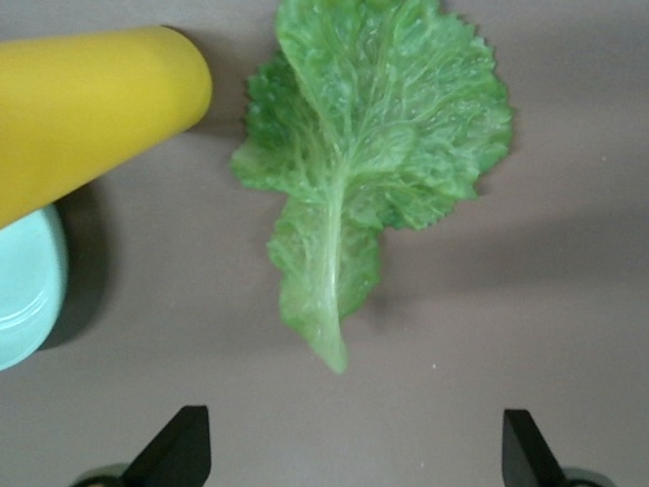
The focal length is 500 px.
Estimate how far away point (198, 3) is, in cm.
21.7
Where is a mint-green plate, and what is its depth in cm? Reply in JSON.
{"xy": [9, 288], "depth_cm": 28.9}
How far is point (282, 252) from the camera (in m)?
0.24
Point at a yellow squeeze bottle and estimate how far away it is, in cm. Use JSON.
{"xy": [79, 120], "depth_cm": 14.7}
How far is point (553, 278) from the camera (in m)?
0.26
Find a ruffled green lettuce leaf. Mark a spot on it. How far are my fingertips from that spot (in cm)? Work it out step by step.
Where the fingertips would meet: at (361, 420), depth ≈ 16.4 cm
Ruffled green lettuce leaf: at (370, 147), depth ≈ 21.6 cm
Ahead = object depth - fingertip depth = 21.6 - 16.4 = 5.2 cm
Right of the fingertips ≈ 0.1 cm
Down from the fingertips ≈ -9.9 cm
Distance = √(ahead² + right² + down²) = √(5.2² + 0.1² + (-9.9)²) = 11.2 cm
